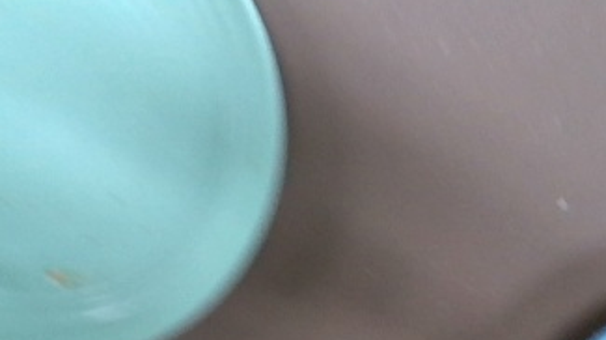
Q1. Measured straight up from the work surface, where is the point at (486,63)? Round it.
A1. ~0 centimeters.

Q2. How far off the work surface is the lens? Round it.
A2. ~27 centimeters.

